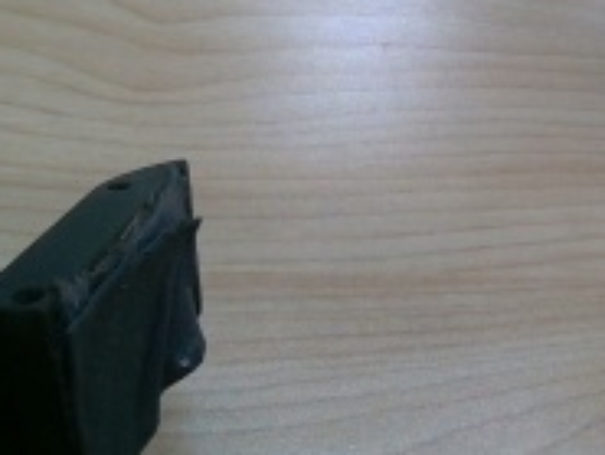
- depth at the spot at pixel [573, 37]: 21.3 centimetres
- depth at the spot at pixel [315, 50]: 18.4 centimetres
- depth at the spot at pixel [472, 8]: 21.2 centimetres
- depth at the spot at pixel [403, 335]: 13.6 centimetres
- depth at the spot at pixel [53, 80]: 16.0 centimetres
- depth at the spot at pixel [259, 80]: 17.3 centimetres
